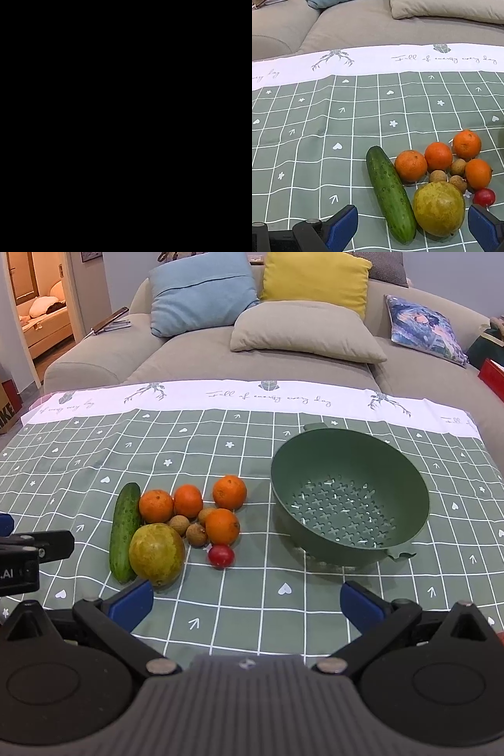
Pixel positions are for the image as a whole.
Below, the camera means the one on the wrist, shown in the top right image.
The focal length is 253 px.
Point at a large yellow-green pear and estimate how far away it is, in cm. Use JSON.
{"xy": [438, 208], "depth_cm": 27.6}
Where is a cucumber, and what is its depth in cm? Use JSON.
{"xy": [390, 194], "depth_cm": 31.1}
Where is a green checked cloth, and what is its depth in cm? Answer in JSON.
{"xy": [276, 143], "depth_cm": 40.2}
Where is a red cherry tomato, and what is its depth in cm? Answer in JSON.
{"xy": [484, 196], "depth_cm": 32.9}
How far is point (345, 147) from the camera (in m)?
0.40
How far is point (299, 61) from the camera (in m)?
0.59
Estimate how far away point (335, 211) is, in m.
0.32
